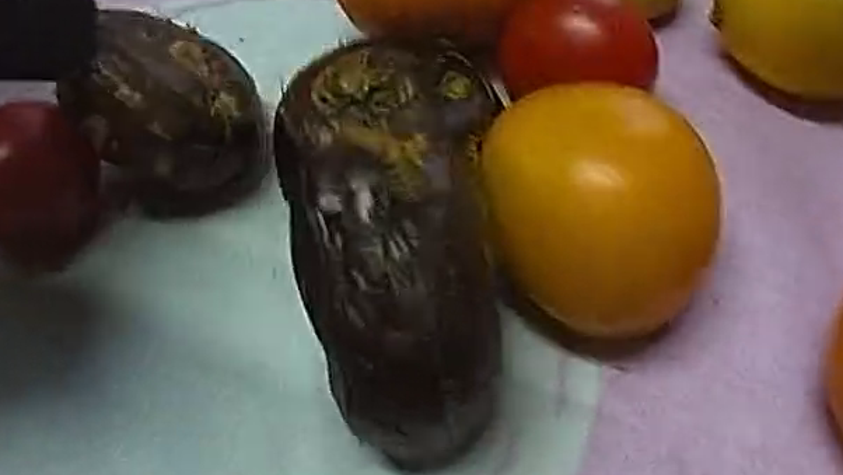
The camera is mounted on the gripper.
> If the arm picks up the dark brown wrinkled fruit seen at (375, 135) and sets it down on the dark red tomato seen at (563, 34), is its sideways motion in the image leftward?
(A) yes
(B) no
B
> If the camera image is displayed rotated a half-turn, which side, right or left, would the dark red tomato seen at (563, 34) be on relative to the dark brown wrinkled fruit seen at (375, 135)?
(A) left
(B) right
A
